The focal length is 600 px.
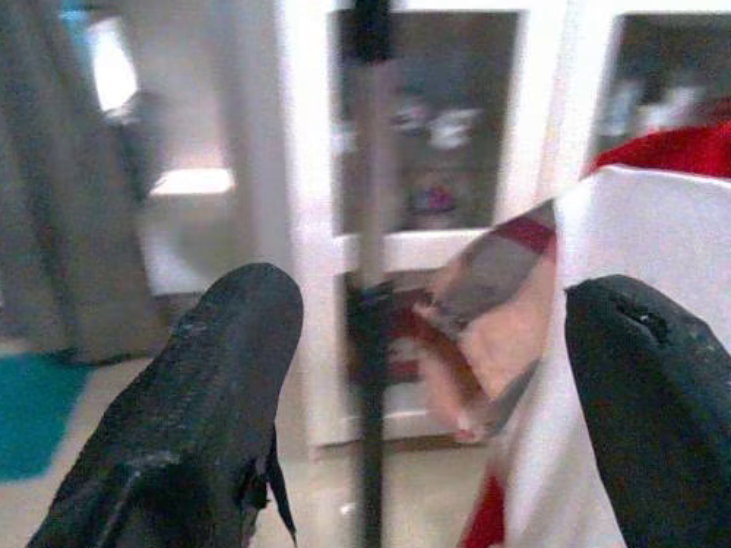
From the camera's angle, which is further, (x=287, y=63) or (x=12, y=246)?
(x=12, y=246)

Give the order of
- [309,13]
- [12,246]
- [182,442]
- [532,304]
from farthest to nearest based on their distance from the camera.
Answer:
1. [12,246]
2. [309,13]
3. [532,304]
4. [182,442]

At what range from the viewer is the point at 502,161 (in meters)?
0.841

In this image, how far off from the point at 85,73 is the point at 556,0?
72.9 centimetres

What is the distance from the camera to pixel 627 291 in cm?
8.6

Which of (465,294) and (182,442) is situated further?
(465,294)

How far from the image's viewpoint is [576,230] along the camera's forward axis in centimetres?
32.6

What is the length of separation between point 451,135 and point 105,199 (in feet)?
2.012

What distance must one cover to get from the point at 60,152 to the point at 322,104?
1.702ft

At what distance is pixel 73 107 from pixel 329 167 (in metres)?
0.482

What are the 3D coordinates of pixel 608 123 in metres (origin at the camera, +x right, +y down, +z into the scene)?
(0.368, -0.228, 0.882)

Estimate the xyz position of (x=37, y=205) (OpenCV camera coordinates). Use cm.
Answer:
(-56.8, -12.0, 103.8)

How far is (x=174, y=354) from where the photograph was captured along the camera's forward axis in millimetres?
73

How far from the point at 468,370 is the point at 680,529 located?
0.308 metres

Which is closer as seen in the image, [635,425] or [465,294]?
[635,425]

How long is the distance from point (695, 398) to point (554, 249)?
10.94 inches

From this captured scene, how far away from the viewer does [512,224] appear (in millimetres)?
346

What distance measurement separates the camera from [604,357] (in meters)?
0.086

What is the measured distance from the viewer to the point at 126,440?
62mm

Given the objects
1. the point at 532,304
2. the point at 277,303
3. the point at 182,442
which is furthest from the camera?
the point at 532,304

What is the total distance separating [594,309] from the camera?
9.0 centimetres

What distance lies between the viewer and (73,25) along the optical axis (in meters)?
0.931

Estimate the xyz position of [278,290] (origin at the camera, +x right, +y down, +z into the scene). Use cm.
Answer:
(-1.4, 0.2, 9.5)
